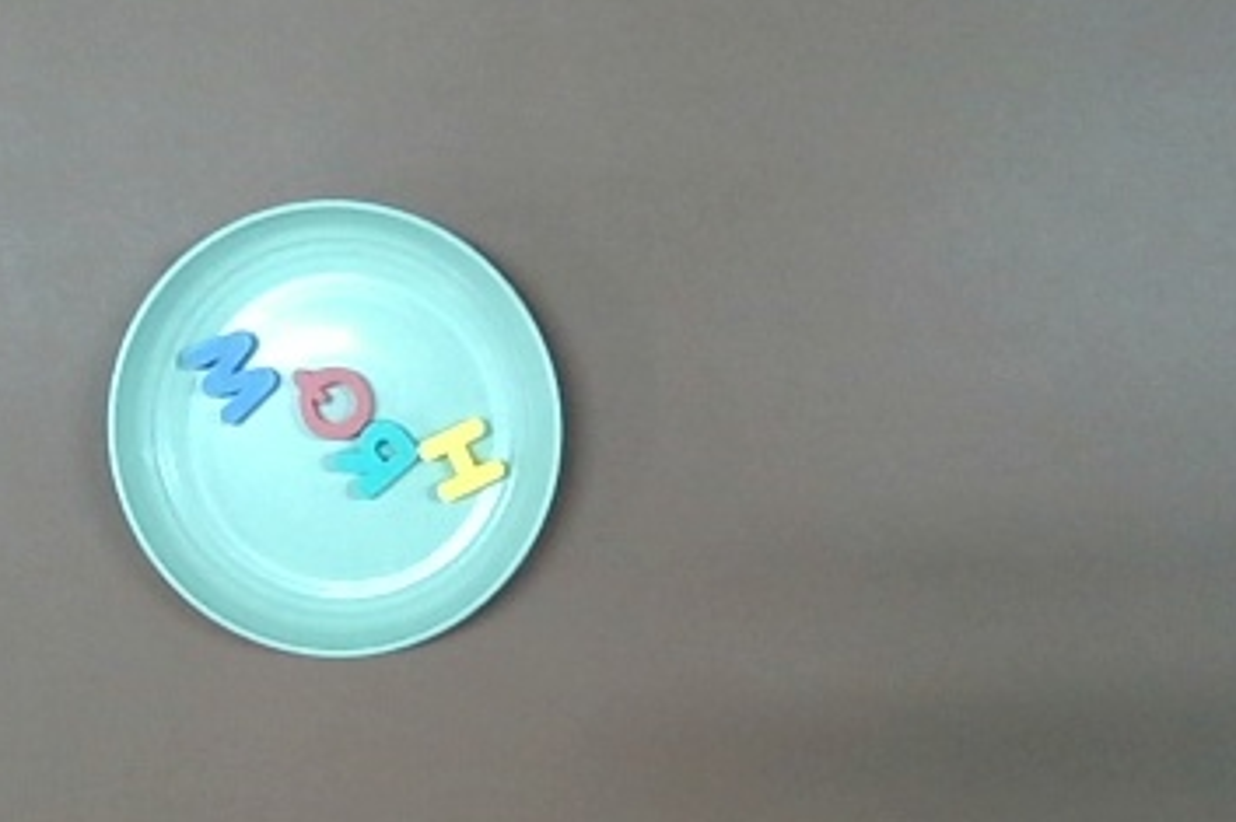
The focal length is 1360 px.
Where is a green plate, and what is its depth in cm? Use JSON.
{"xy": [320, 585], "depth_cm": 62.2}
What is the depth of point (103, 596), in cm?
63.2
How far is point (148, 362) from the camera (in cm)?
60.2
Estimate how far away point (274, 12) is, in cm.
59.4
